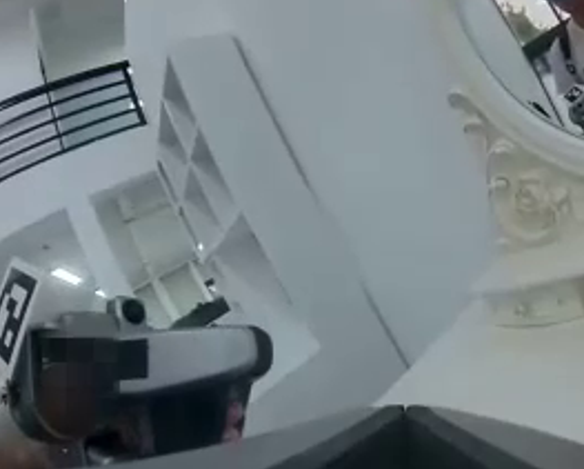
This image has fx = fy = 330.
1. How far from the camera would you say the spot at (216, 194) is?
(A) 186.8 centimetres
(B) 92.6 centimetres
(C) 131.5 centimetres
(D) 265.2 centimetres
(C) 131.5 centimetres
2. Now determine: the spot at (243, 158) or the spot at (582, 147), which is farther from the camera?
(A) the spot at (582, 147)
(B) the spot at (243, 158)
(B) the spot at (243, 158)
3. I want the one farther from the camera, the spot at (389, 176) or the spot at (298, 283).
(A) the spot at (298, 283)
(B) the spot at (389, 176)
(A) the spot at (298, 283)
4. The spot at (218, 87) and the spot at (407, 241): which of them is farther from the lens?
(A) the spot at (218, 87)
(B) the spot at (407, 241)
(A) the spot at (218, 87)
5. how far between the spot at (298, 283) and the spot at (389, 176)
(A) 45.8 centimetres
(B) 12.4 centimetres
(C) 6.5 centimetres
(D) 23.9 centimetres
(A) 45.8 centimetres
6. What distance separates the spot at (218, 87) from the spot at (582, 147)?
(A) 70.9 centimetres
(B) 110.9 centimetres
(B) 110.9 centimetres
